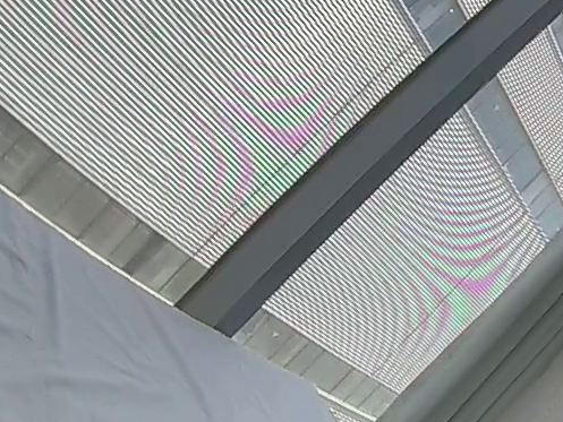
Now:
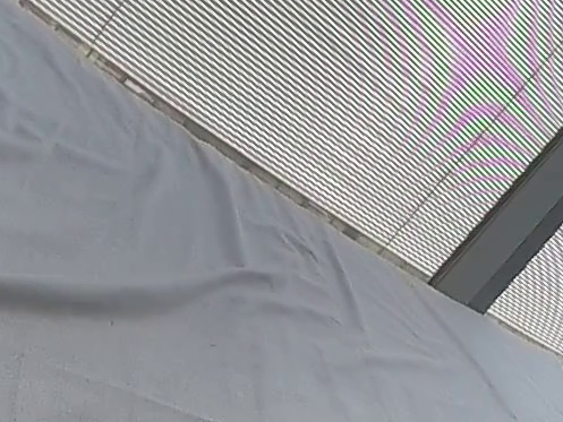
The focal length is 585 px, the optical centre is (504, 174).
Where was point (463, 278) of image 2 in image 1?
[213, 298]
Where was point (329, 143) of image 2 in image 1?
[72, 144]
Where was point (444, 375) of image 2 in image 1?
[149, 400]
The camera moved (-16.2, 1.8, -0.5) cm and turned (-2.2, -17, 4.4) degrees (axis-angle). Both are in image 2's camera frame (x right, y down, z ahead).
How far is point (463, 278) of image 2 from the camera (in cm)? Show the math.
In image 1: (213, 298)
Lens distortion: too large to triangulate
Depth by eye ~ 147.5 cm
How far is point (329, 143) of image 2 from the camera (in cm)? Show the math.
In image 1: (72, 144)
Lens distortion: too large to triangulate
Depth by eye ~ 123.4 cm
